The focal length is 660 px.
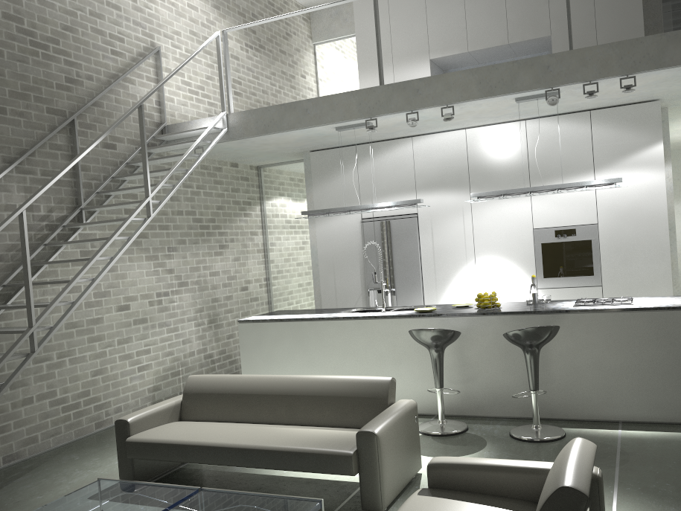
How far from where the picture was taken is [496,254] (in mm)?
7871

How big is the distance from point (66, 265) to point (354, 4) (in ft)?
21.8

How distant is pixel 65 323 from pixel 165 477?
2135 mm

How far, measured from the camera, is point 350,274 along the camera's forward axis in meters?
8.64

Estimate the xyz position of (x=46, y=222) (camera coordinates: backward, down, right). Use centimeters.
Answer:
(-626, -32, -279)

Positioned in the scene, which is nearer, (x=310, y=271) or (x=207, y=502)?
(x=207, y=502)

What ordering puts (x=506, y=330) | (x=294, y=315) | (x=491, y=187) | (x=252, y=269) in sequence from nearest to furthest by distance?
(x=506, y=330) → (x=294, y=315) → (x=491, y=187) → (x=252, y=269)

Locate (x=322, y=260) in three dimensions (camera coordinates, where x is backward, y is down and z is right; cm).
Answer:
(-880, 7, -24)

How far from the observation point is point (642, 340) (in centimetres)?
552

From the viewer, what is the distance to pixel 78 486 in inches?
197

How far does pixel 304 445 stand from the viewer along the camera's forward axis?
4211mm

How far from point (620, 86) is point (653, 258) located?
2195 mm

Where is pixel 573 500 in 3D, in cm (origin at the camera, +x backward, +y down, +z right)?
(-245, 92, 87)

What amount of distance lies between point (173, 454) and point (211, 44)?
6186 millimetres

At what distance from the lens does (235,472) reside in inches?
199

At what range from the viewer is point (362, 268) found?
857cm

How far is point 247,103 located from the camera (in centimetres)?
975

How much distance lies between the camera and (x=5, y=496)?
4.91 m

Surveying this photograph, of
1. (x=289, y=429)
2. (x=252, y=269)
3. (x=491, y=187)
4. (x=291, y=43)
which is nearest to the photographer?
(x=289, y=429)

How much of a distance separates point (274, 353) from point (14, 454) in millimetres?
2582

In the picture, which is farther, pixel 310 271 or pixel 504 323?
pixel 310 271

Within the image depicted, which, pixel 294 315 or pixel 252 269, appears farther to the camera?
pixel 252 269

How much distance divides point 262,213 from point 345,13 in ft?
13.9
